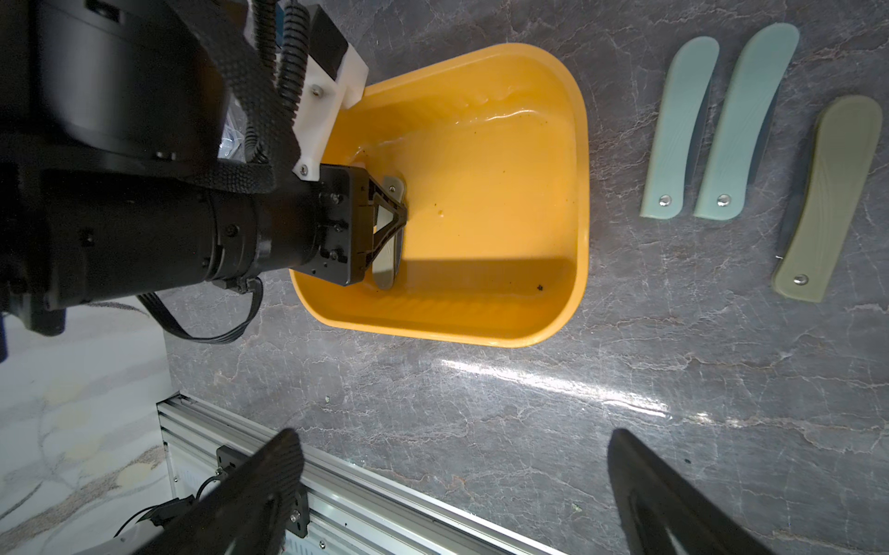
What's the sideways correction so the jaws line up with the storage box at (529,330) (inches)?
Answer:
right 1.9
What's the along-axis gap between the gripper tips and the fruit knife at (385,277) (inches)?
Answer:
8.0
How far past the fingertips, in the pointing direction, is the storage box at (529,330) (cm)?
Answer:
9.6
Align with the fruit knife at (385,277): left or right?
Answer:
left
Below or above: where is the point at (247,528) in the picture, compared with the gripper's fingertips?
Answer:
below
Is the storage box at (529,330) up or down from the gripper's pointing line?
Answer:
down
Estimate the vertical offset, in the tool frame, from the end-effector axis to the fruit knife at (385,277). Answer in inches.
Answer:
down 2.1
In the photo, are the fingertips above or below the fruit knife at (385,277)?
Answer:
below
